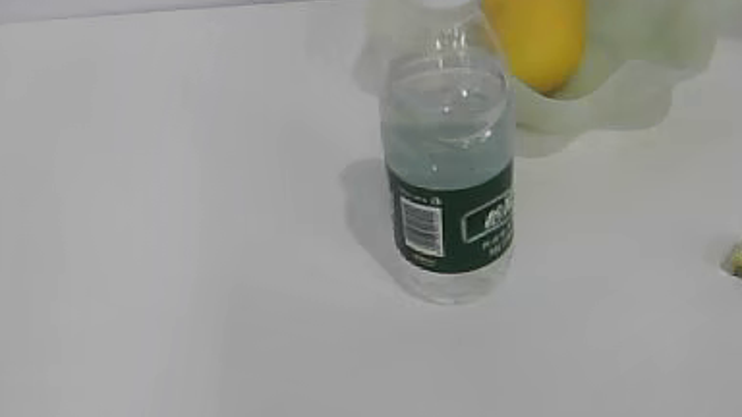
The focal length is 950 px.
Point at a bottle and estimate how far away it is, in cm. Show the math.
Pixel: (449, 103)
Edges: (381, 115), (513, 115)
Apparent size = 513 - 381 = 132 px
Actual size ≈ 5.6 cm
Distance = focal length · actual size / apparent size = 950 · 5.6 / 132 = 40.3 cm
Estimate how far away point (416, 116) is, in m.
0.40
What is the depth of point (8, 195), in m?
0.53
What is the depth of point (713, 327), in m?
0.46
